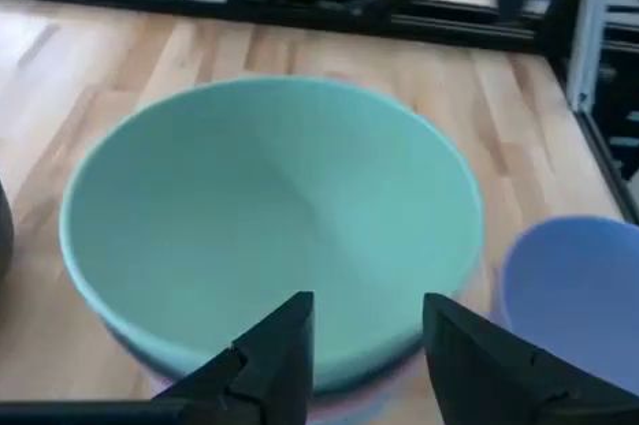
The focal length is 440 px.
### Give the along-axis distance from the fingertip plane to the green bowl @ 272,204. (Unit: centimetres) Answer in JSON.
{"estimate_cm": 11.8}

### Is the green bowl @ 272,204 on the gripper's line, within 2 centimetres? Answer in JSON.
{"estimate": false}

